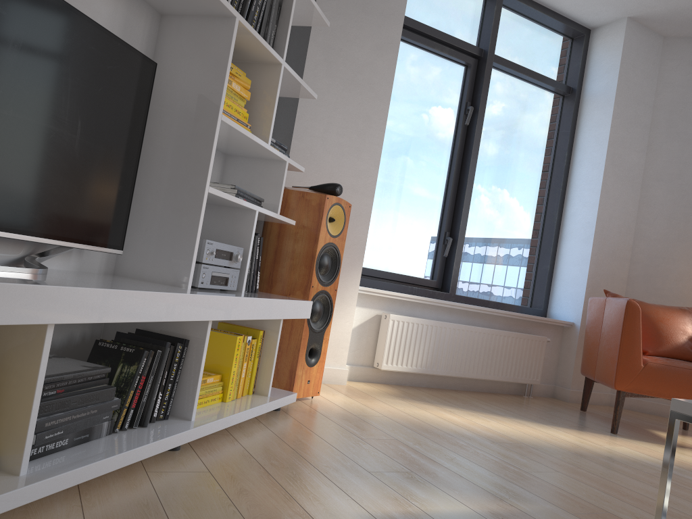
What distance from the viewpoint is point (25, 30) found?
1.45 metres

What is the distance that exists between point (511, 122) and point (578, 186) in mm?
741

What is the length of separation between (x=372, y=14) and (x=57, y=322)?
294 cm

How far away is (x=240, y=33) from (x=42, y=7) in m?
0.80

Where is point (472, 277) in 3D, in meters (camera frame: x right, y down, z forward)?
(0.97, 0.14, 4.63)

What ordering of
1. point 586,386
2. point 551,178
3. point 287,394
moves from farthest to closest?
point 551,178 → point 586,386 → point 287,394

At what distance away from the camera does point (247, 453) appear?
1.96m

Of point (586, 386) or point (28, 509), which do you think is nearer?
point (28, 509)

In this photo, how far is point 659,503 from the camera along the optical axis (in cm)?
160

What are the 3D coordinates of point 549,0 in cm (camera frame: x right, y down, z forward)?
(156, -198, 459)

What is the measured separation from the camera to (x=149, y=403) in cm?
180

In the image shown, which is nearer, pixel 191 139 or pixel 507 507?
pixel 507 507

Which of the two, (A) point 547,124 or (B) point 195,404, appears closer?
(B) point 195,404

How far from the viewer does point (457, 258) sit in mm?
4398

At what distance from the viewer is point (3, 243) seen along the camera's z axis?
5.36 ft

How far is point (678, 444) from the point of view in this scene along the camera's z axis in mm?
3511

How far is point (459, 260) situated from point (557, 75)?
1865 mm

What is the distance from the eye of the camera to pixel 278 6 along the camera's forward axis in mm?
2409

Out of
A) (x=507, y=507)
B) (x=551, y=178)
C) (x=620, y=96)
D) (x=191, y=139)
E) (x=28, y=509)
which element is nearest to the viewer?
(x=28, y=509)

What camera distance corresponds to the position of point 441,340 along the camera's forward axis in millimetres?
3992

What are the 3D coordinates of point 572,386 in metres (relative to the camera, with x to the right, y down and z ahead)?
(1.71, 0.96, 4.53)

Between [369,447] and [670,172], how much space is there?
12.3ft

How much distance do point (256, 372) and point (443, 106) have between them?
273 cm
